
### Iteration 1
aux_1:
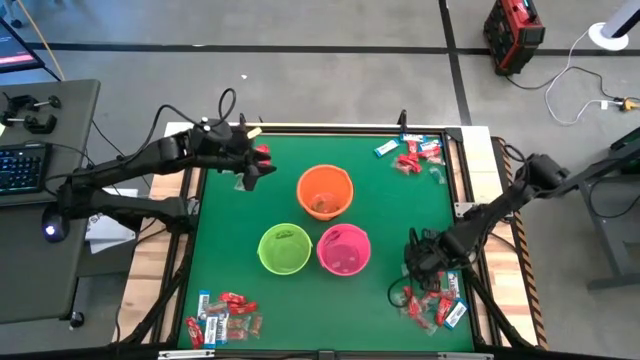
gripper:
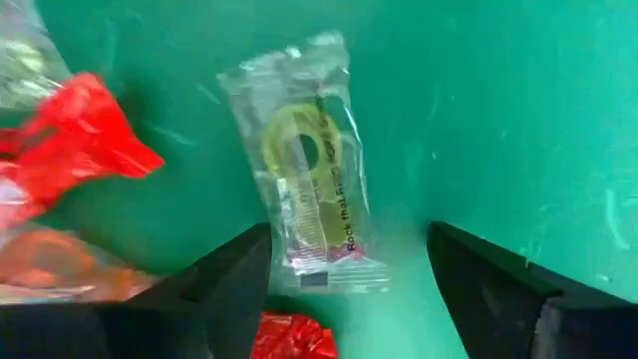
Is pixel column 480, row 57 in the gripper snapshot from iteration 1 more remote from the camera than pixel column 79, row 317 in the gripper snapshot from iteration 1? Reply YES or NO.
YES

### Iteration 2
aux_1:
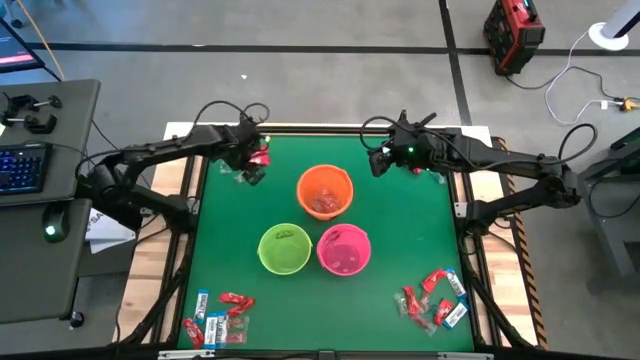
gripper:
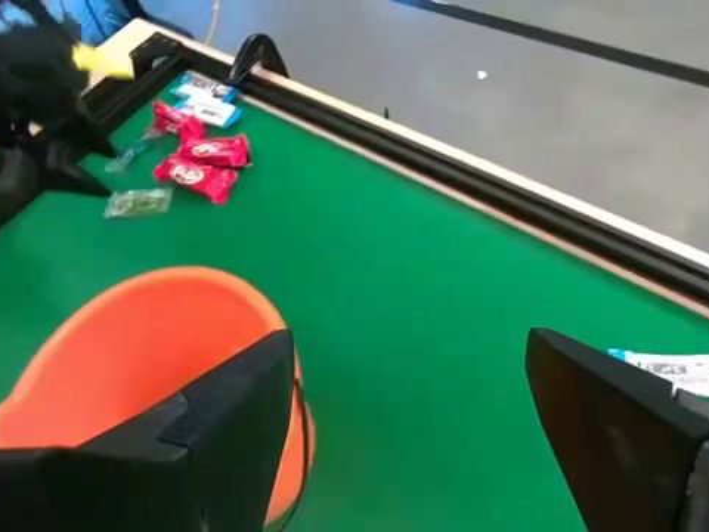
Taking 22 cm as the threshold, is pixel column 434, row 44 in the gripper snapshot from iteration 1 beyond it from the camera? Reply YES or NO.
NO
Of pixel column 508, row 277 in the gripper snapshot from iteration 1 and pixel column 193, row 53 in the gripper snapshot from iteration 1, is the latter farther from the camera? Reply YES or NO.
YES

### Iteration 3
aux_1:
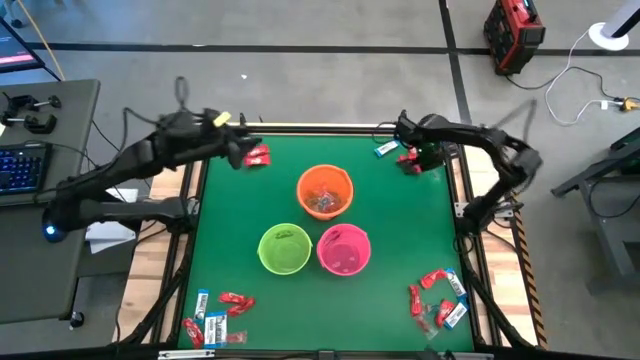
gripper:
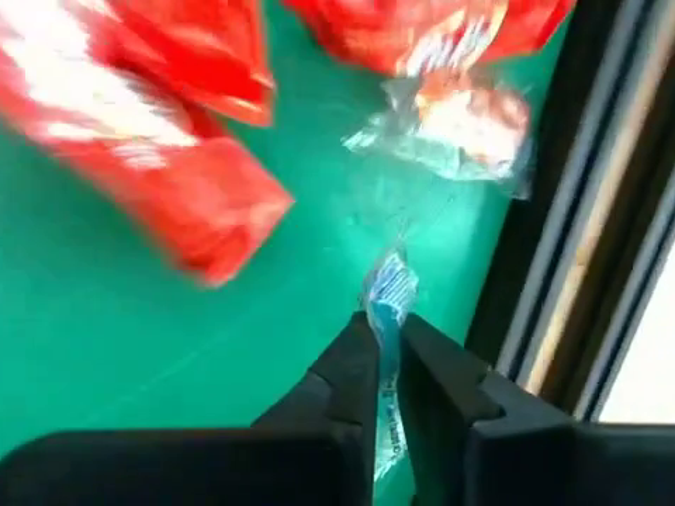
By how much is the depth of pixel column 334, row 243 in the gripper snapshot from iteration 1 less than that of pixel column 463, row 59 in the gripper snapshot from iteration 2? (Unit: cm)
172.6 cm
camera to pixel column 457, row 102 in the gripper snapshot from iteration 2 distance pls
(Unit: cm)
about 172.8 cm
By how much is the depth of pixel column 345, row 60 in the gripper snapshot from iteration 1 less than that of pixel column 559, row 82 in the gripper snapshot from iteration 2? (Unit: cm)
157.3 cm
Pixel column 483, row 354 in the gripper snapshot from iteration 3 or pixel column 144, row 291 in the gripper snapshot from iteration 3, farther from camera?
pixel column 483, row 354 in the gripper snapshot from iteration 3
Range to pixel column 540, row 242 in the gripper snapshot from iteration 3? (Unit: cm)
about 16.5 cm
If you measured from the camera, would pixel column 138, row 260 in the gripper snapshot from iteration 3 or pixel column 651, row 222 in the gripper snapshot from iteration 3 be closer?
pixel column 138, row 260 in the gripper snapshot from iteration 3
